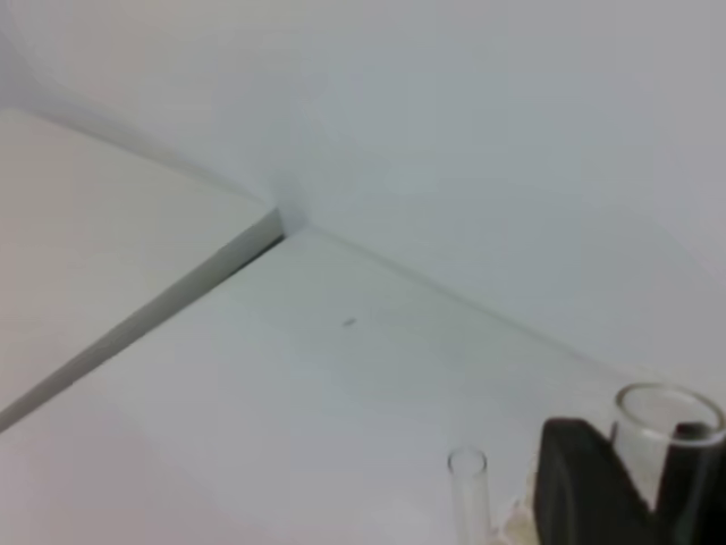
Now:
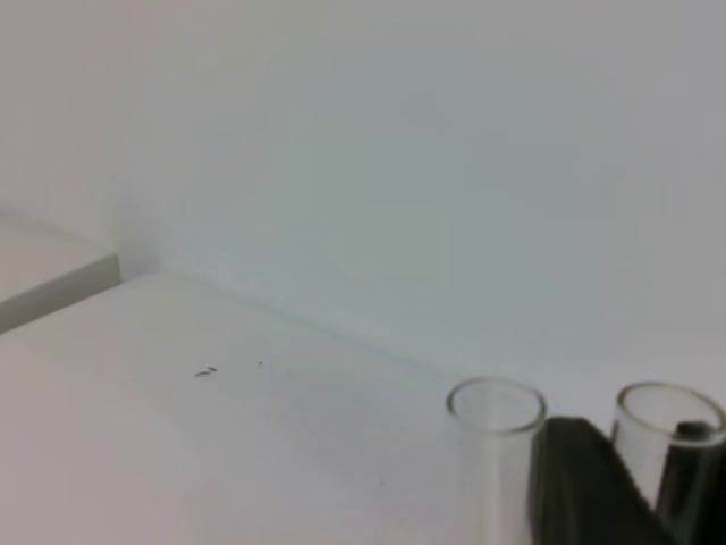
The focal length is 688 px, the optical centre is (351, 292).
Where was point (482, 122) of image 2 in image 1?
[526, 171]
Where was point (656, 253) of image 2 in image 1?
[641, 265]
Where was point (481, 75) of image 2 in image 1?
[523, 143]
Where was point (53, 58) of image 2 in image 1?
[228, 81]
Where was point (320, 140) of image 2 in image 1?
[420, 164]
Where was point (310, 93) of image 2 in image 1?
[411, 135]
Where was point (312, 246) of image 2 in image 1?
[420, 228]
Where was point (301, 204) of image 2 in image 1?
[410, 202]
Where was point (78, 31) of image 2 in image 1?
[245, 67]
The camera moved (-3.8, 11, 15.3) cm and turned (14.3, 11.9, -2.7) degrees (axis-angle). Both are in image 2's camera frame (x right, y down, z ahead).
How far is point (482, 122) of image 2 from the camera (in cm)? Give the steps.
Same point in image 1: (526, 171)
Lens distortion: small
Corrected for the turn = (526, 171) rotated by (-14.3, -11.9, 2.7) degrees = (379, 350)
Parallax in y = 350 - 122 = 228 px
Pixels from centre = 350 - 292 = 58 px
Depth = (focal length · move down - pixels from centre · move ahead) / parallax = (688 · 11 - 58 · 15.3) / 228 = (7568 - 887.4) / 228 = 6680.6 / 228 = 29.3 cm
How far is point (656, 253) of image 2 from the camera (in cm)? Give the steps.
Same point in image 1: (641, 265)
Lens distortion: small
Corrected for the turn = (641, 265) rotated by (-14.3, -11.9, 2.7) degrees = (485, 446)
Parallax in y = 446 - 253 = 193 px
Pixels from centre = 446 - 292 = 154 px
Depth = (focal length · move down - pixels from centre · move ahead) / parallax = (688 · 11 - 154 · 15.3) / 193 = (7568 - 2356.2) / 193 = 5211.8 / 193 = 27.0 cm
